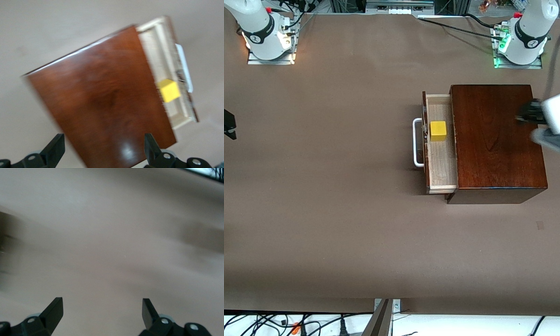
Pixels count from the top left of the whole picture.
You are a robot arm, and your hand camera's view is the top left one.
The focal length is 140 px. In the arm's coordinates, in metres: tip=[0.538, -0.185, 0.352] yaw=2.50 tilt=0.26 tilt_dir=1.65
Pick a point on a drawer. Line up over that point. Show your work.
Drawer: at (159, 52)
Where the gripper would land: (97, 95)
Error right in the picture ≈ 0.186 m
Error up in the picture ≈ 0.087 m
Picture right, in the arm's axes = (cos(yaw), sin(yaw)) = (cos(2.50), sin(2.50)) = (-0.801, 0.598)
Picture up, in the arm's axes = (-sin(yaw), cos(yaw)) = (-0.598, -0.801)
Move = error right · picture right + error up · picture up = 0.186 · (-0.801, 0.598) + 0.087 · (-0.598, -0.801) = (-0.201, 0.042) m
New position = tip + move = (0.538, -0.185) + (-0.201, 0.042) = (0.337, -0.143) m
Length of the move = √((-0.201)² + 0.042²) = 0.205 m
Lined up before moving (within 0.02 m)? 0.205 ≥ 0.02, so no
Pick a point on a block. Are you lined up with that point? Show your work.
Block: at (169, 90)
Where the gripper would land: (97, 95)
Error right in the picture ≈ 0.210 m
Error up in the picture ≈ -0.019 m (measured parallel to the ground, though from here the point appears above the landing spot)
Picture right, in the arm's axes = (cos(yaw), sin(yaw)) = (cos(2.50), sin(2.50)) = (-0.801, 0.598)
Picture up, in the arm's axes = (-sin(yaw), cos(yaw)) = (-0.598, -0.801)
Move = error right · picture right + error up · picture up = 0.210 · (-0.801, 0.598) + (-0.019) · (-0.598, -0.801) = (-0.157, 0.141) m
New position = tip + move = (0.538, -0.185) + (-0.157, 0.141) = (0.381, -0.044) m
Length of the move = √((-0.157)² + 0.141²) = 0.211 m
Lined up (within 0.02 m)? 0.211 ≥ 0.02, so no
